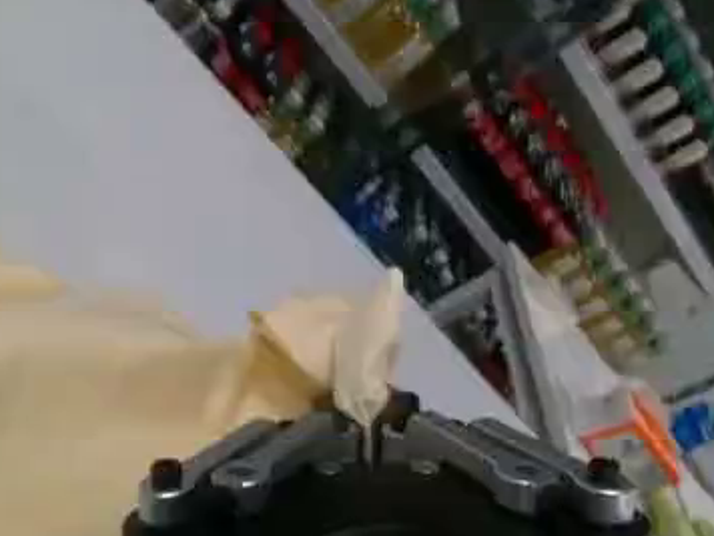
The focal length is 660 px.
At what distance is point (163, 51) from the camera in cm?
47.9

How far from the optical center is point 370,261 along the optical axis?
2.033 ft

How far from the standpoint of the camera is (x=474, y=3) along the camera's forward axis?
1.357m

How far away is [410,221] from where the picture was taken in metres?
1.525

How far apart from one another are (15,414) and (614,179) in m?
1.750

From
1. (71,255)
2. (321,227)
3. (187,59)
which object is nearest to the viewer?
(71,255)

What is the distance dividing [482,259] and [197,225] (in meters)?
1.366

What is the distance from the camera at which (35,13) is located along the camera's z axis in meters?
0.370

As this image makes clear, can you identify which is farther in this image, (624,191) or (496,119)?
(624,191)

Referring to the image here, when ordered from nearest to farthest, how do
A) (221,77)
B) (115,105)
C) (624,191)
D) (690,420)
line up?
(115,105), (690,420), (221,77), (624,191)

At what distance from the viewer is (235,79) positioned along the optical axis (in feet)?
4.288

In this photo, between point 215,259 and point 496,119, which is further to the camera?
point 496,119

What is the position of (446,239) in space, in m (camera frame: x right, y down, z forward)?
(0.218, -0.071, 1.652)

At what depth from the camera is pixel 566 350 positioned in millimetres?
1215

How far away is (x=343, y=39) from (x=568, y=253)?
2.349 ft

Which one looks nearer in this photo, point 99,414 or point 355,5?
point 99,414

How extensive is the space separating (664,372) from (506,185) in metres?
0.790

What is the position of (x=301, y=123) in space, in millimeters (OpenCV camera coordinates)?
(-117, -302, 1369)

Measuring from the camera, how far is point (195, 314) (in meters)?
0.363

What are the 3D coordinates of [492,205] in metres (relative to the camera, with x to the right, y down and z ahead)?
(0.303, -0.142, 1.510)

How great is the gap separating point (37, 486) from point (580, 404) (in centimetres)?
91.2

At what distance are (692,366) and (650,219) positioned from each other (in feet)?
1.336

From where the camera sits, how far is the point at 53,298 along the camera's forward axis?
0.282 meters
